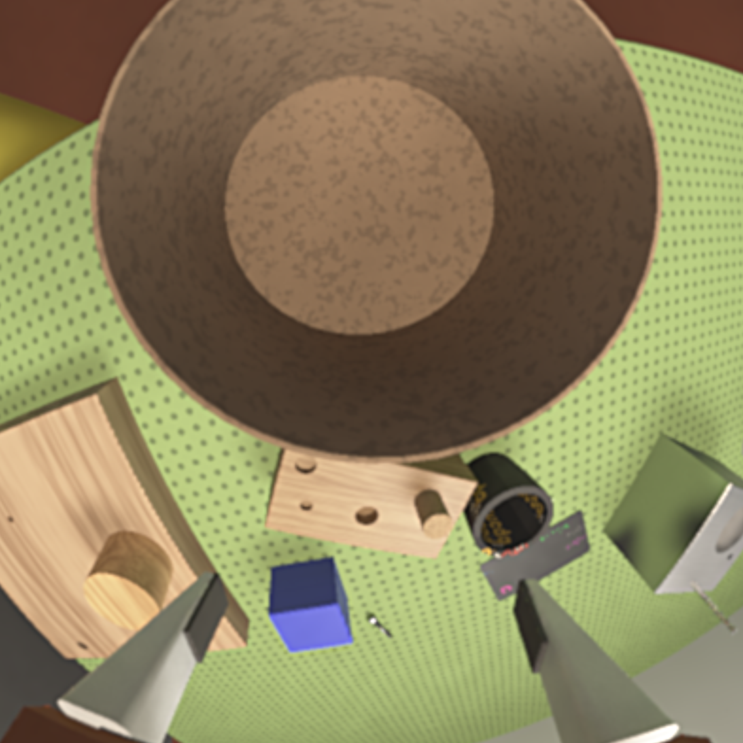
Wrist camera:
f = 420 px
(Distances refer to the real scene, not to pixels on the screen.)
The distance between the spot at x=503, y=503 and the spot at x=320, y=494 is 12 cm.
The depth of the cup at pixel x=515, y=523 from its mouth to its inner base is 4 cm.
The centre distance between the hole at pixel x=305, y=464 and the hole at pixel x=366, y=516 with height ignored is 4 cm.
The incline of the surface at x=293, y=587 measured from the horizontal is 90 deg.
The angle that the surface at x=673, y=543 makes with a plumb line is 0 deg.
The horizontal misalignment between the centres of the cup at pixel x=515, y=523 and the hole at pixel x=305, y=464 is 11 cm.
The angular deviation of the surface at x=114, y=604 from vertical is 90 deg.
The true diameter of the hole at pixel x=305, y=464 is 1 cm.
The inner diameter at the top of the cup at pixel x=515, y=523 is 4 cm.
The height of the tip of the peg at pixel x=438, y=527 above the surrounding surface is 2 cm.
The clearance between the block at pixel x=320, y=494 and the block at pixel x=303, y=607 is 4 cm.
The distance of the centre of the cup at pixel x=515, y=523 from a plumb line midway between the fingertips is 9 cm.
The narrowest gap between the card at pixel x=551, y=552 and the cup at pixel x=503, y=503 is 5 cm.
